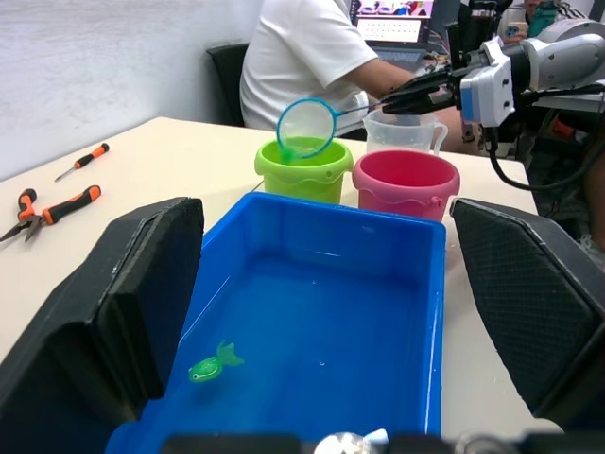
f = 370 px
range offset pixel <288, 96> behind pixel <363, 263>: 63.1 centimetres
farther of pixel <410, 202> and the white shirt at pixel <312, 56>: the white shirt at pixel <312, 56>
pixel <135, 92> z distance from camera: 82.7 centimetres
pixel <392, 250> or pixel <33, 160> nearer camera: pixel <392, 250>
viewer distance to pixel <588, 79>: 33.7 centimetres
